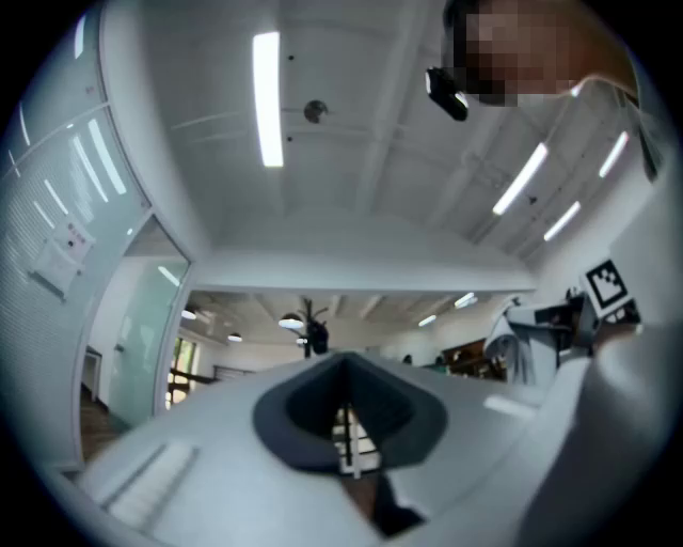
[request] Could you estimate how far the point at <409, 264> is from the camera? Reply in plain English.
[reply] The point at <409, 264> lies at roughly 2.50 m from the camera.
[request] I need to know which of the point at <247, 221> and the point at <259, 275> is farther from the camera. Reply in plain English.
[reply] Of the point at <247, 221> and the point at <259, 275>, the one farther from the camera is the point at <247, 221>.
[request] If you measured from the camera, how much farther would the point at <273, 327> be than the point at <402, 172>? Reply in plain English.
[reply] The depth of the point at <273, 327> exceeds that of the point at <402, 172> by 4.39 m.
